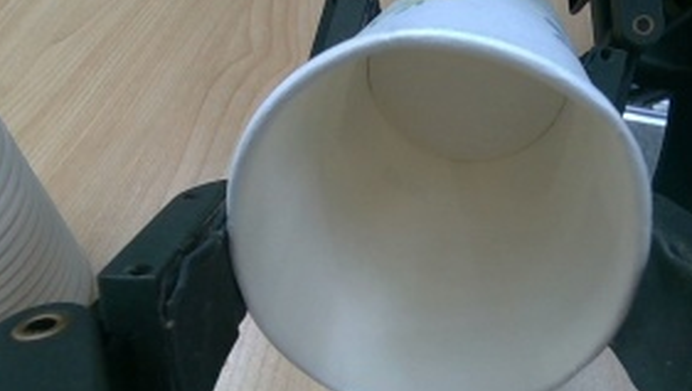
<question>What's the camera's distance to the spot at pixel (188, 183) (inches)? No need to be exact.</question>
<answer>Approx. 10 inches</answer>
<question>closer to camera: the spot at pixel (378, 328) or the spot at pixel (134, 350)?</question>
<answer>The spot at pixel (134, 350)</answer>
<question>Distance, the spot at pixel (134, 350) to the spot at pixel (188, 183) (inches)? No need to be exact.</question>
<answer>Approx. 8 inches</answer>
